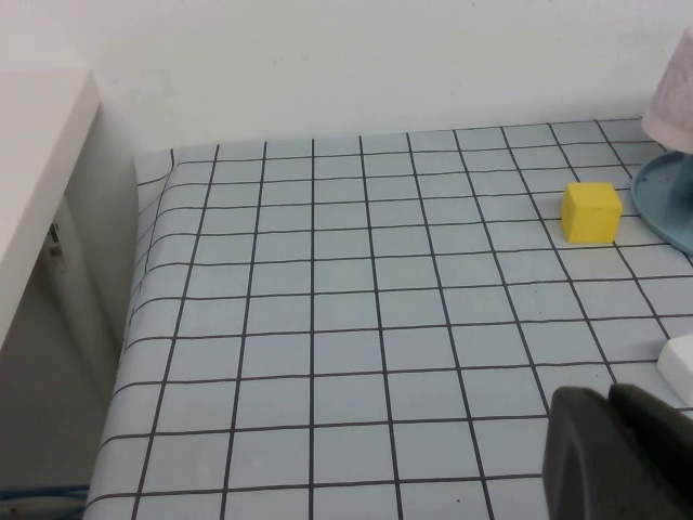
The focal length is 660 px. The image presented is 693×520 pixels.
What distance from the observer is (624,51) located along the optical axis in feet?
2.387

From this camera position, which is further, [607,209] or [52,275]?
[52,275]

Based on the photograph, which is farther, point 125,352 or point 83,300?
point 83,300

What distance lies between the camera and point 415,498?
393 millimetres

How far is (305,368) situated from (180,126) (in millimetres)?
382

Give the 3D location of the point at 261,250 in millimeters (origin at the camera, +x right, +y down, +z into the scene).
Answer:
(-78, -14, 586)

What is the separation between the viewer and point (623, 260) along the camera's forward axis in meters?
0.566

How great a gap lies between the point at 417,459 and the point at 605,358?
0.166m

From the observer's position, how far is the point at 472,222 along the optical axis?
61.5 centimetres

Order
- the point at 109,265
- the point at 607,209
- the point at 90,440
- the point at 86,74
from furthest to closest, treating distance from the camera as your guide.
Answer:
the point at 90,440
the point at 109,265
the point at 86,74
the point at 607,209

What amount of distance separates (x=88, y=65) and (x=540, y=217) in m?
0.482

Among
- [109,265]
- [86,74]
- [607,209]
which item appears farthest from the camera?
[109,265]

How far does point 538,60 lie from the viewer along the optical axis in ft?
2.374

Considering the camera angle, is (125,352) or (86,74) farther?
(86,74)

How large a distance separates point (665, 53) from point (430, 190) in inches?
12.54

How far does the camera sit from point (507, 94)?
0.746 m

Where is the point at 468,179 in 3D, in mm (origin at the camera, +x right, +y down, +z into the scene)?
(122, -89, 675)

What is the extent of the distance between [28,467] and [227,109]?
733 millimetres

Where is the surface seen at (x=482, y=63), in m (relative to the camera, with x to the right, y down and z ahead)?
(0.144, -0.221, 0.720)

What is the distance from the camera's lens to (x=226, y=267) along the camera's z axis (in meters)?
0.569

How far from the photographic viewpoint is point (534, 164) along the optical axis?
69.6 centimetres

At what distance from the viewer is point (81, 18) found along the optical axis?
0.656m

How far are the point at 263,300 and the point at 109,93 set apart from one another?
0.331 meters
